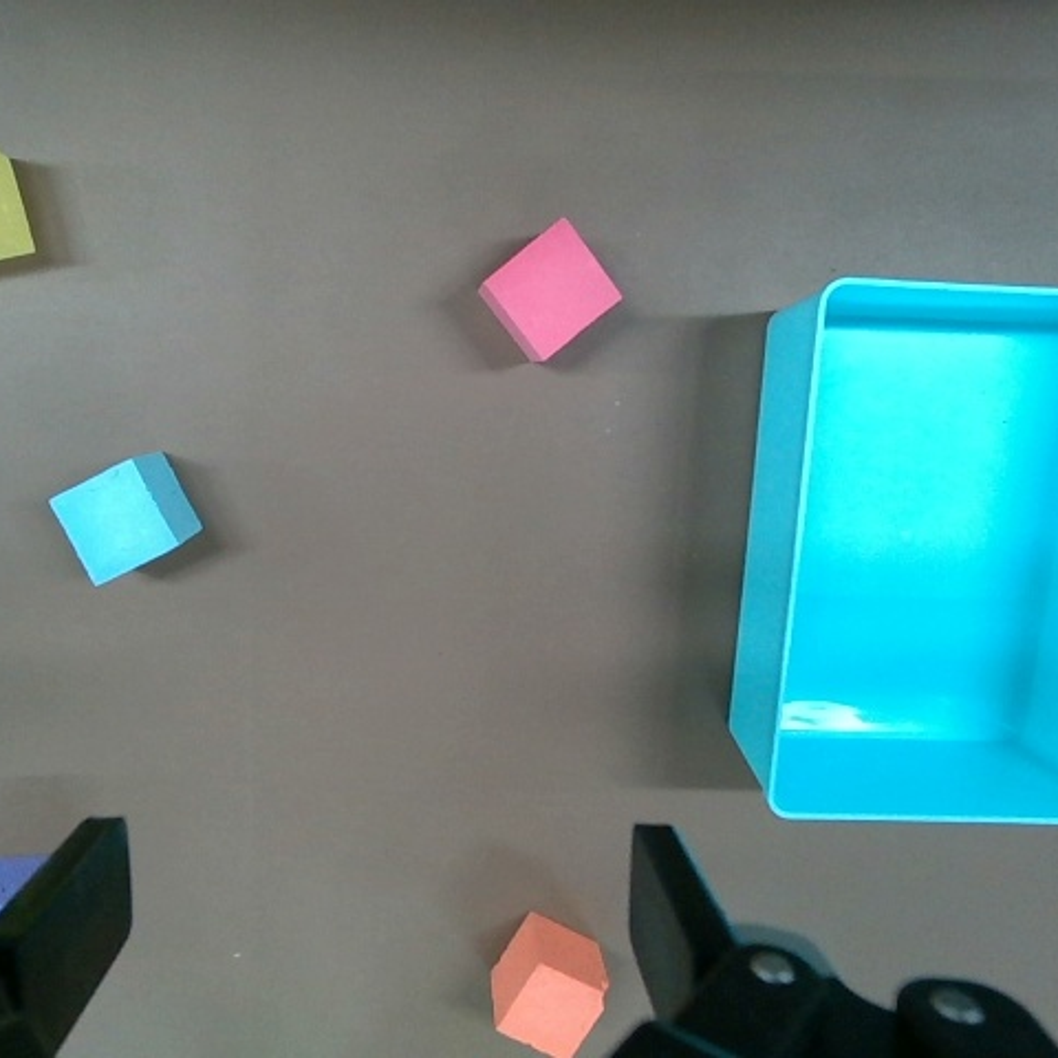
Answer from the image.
**If an object sitting exactly at the photo's centre swapped places with the blue block at (126,516), which way would that object move, right or left?**
Left.

**Suppose something hits the orange cube at (549,975) on the side next to the blue block at (126,516). Does the orange cube at (549,975) move right or left in the image?**
Right.

